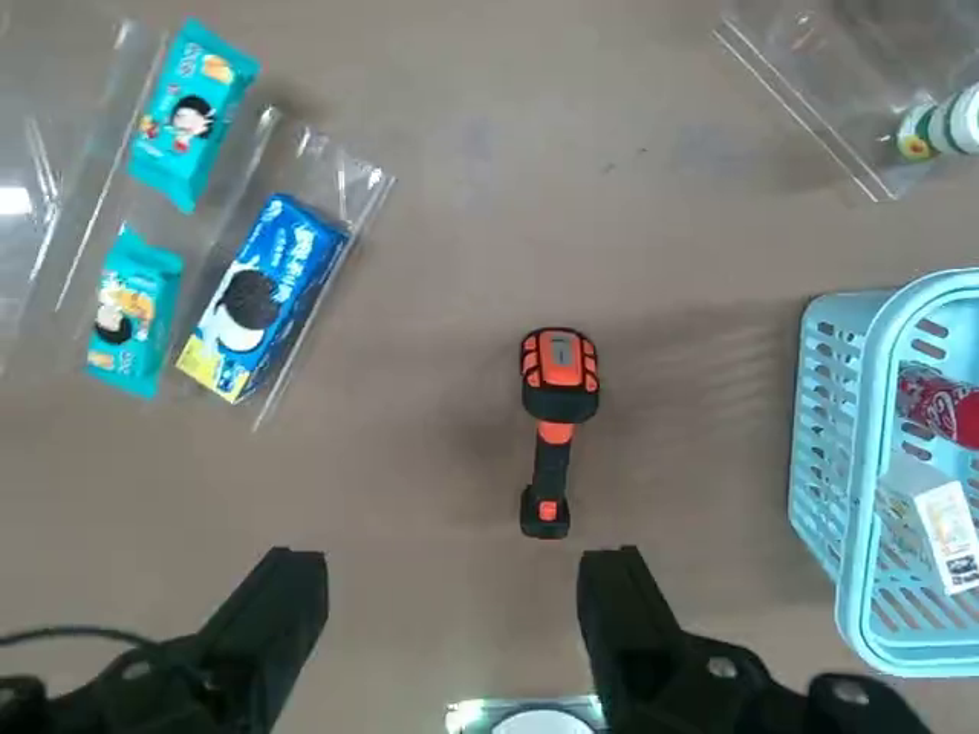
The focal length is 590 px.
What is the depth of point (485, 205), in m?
0.56
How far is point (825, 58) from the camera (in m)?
0.52
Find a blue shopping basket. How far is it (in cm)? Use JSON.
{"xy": [826, 444], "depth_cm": 52.3}
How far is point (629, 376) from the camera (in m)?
0.60
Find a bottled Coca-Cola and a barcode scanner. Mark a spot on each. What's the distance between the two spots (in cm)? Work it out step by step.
Bottled Coca-Cola: at (936, 407), depth ≈ 50.5 cm
Barcode scanner: at (551, 430), depth ≈ 53.3 cm
Offset across the image ≈ 33.0 cm
Depth offset = 53.3 − 50.5 = 2.8 cm
Total distance = √(offset across the image² + depth offset²) = √(33.0² + 2.8²) = 33.1 cm
